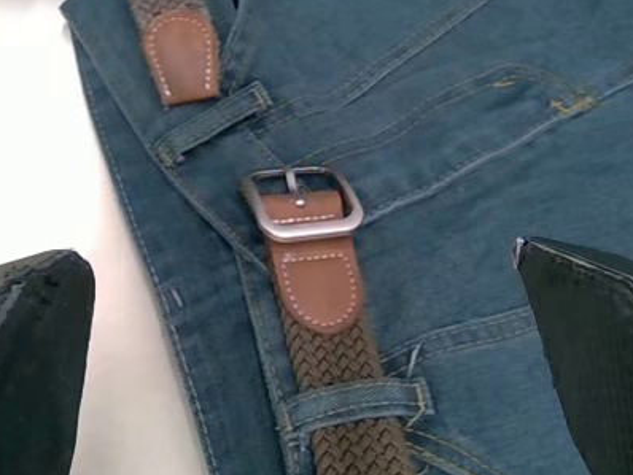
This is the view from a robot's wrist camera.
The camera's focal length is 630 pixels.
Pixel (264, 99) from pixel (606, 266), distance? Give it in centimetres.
approx. 20.2 centimetres

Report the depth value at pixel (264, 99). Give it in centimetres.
approx. 26.4 centimetres

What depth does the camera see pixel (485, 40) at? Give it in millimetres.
approx. 304 millimetres

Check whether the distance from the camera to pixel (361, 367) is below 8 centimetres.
no

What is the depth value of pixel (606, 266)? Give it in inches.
approx. 3.2 inches

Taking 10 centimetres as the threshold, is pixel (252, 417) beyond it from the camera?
yes

